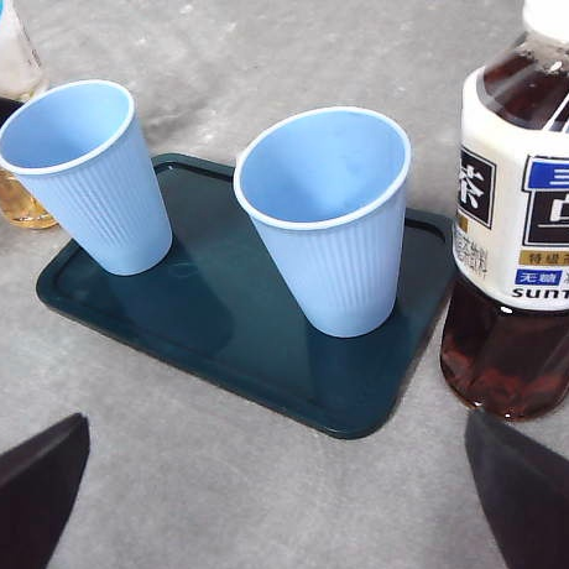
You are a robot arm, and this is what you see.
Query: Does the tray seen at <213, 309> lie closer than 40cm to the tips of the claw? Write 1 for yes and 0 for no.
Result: 1
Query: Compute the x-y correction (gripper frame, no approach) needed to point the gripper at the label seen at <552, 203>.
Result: right by 8.0cm / up by 3.8cm
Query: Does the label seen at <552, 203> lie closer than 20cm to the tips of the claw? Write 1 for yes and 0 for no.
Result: 1
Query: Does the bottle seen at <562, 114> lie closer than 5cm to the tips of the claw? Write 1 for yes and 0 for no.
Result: 0
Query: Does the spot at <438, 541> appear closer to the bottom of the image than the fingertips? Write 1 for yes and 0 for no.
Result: 1
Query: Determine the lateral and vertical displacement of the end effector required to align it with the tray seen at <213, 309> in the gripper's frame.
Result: left by 4.1cm / down by 6.6cm
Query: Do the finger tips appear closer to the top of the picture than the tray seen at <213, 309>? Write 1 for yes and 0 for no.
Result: 0
